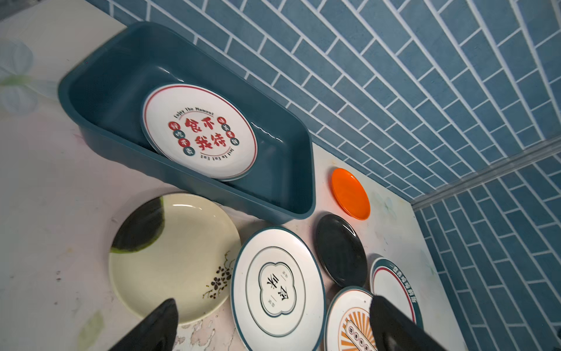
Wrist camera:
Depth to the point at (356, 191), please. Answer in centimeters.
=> 57.6 cm
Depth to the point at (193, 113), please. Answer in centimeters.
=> 35.5 cm
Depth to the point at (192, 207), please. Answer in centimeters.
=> 28.2 cm
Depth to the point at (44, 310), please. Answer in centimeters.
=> 17.8 cm
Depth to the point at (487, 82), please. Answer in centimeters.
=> 46.6 cm
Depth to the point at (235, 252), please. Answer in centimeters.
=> 29.4 cm
